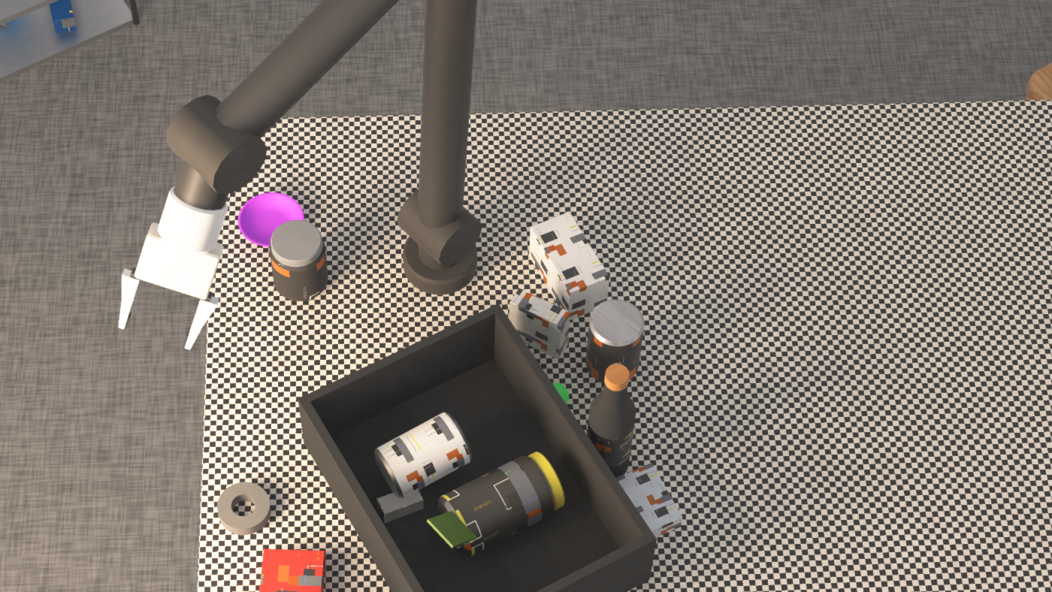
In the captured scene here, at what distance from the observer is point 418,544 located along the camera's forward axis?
108.94 inches

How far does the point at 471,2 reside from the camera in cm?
252.5

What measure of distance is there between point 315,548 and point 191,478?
1.043 m

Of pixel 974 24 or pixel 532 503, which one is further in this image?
pixel 974 24

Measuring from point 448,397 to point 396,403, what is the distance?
7.3 centimetres

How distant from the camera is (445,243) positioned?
2.869 meters

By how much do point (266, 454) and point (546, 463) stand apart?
386mm

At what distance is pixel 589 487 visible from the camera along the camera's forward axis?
2.776 meters

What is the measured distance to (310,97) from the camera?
4221 millimetres

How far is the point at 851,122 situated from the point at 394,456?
91.7cm

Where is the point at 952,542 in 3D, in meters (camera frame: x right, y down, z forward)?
(0.563, 0.325, 2.792)

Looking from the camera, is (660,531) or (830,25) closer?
(660,531)

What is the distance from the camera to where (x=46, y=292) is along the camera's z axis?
12.985ft

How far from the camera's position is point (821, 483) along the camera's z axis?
283.4 centimetres

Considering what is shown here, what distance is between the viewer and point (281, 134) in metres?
3.124

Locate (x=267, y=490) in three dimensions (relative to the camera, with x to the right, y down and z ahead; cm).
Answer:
(-34.3, 25.9, 280.7)

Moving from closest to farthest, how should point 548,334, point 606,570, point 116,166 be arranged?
point 606,570 < point 548,334 < point 116,166
